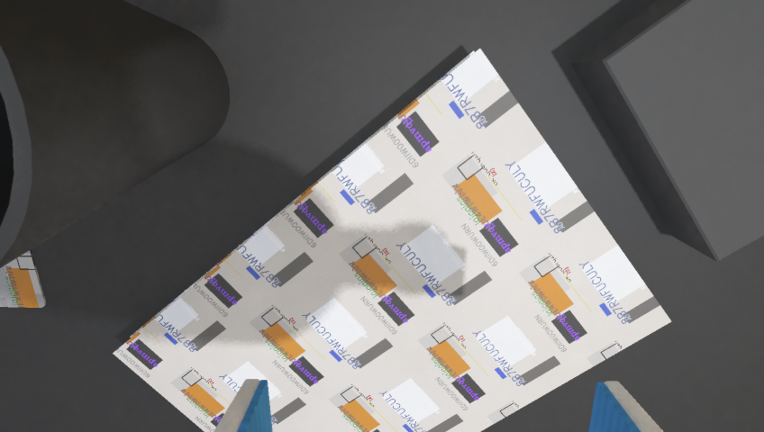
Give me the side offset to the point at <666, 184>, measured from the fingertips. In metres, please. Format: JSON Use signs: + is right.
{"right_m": 0.093}
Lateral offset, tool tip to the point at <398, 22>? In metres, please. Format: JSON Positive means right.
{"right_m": -0.007}
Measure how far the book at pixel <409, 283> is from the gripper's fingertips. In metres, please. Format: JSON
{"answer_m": 0.078}
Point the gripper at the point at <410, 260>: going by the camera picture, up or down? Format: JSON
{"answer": "up"}
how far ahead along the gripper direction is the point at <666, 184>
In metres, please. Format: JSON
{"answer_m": 0.067}
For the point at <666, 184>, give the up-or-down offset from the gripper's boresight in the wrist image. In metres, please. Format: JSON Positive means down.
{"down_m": -0.046}
